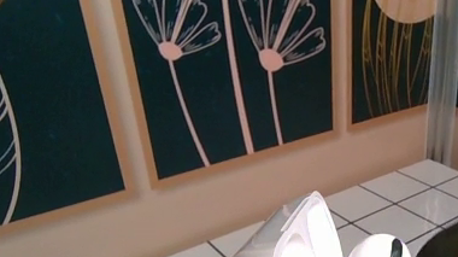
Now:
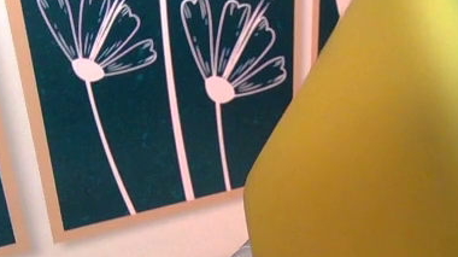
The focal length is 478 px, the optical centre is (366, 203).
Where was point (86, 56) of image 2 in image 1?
[168, 39]
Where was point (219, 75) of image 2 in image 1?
[270, 47]
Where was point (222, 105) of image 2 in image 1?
[273, 73]
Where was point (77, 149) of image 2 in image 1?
[165, 114]
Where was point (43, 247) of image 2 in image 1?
[144, 193]
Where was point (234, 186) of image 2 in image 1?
[285, 141]
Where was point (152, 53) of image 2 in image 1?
[217, 33]
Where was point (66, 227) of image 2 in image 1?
[160, 177]
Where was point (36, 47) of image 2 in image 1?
[133, 36]
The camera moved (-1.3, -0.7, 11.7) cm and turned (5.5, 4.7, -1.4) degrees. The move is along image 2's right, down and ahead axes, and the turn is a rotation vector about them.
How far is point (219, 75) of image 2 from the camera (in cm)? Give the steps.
Same point in image 1: (270, 47)
Lens distortion: small
With the camera's turn undone = (270, 47) rotated by (-5.5, -4.7, 1.4) degrees = (235, 91)
Parallax in x = 235 - 219 = 16 px
Pixels from centre = 235 - 366 = -131 px
Depth = (focal length * move right - pixels from centre * move ahead) / parallax = (478 * (-1.3) - (-131) * 11.7) / 16 = (-621.4 - (-1532.7)) / 16 = 911.3 / 16 = 57.0 cm
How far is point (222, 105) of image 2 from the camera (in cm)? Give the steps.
Same point in image 1: (273, 73)
Lens distortion: small
With the camera's turn undone = (273, 73) rotated by (-5.5, -4.7, 1.4) degrees = (237, 117)
Parallax in x = 237 - 222 = 15 px
Pixels from centre = 237 - 366 = -129 px
Depth = (focal length * move right - pixels from centre * move ahead) / parallax = (478 * (-1.3) - (-129) * 11.7) / 15 = (-621.4 - (-1509.3)) / 15 = 887.9 / 15 = 59.2 cm
